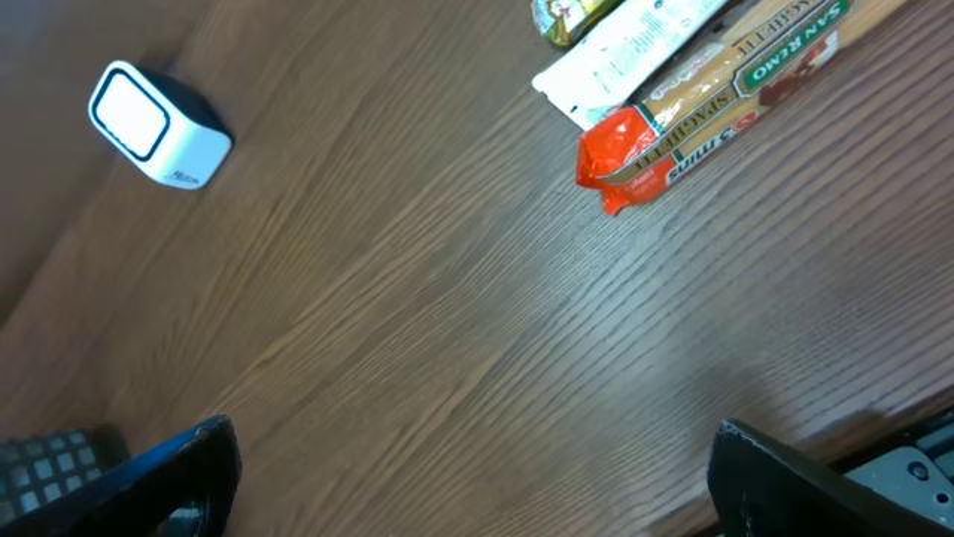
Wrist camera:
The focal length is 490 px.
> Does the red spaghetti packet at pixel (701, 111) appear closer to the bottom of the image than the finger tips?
no
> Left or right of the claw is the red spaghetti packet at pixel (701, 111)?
right
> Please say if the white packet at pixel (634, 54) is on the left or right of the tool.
right
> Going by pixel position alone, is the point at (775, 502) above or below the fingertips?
below
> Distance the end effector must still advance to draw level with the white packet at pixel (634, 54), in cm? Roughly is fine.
around 31 cm
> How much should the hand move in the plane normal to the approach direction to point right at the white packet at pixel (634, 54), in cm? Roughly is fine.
right: 12 cm / up: 7 cm
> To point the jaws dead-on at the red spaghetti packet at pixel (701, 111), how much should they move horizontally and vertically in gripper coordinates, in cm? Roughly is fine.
right: 15 cm / up: 3 cm
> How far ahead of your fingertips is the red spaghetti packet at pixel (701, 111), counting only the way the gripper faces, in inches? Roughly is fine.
around 10 in
